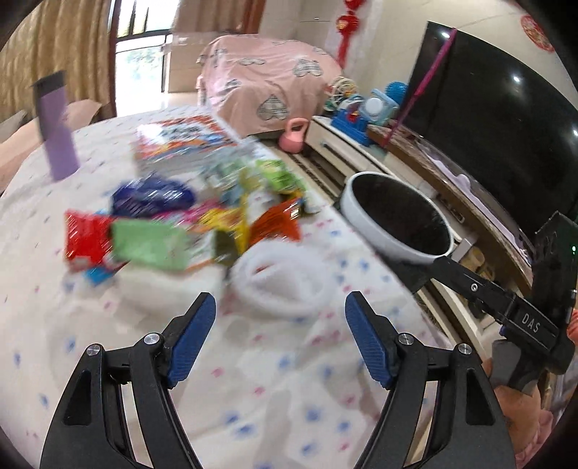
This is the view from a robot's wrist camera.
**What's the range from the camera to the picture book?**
It's about 0.322 metres away.

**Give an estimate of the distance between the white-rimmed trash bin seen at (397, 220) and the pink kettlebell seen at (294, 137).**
My estimate is 1.243 metres.

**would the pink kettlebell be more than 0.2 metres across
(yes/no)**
No

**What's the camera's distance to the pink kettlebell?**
The pink kettlebell sits about 1.446 metres away.

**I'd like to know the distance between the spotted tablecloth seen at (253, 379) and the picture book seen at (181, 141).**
Estimated: 0.352 metres.

